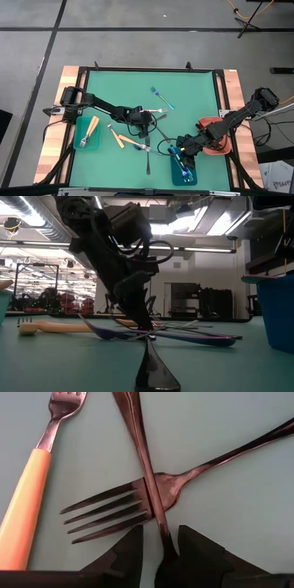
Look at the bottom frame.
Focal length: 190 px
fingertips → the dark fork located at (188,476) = 3.8 cm
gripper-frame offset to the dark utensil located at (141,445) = left: 1.1 cm, up: 4.6 cm, forward: 3.1 cm
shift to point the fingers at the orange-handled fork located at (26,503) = left: 7.4 cm, up: 1.8 cm
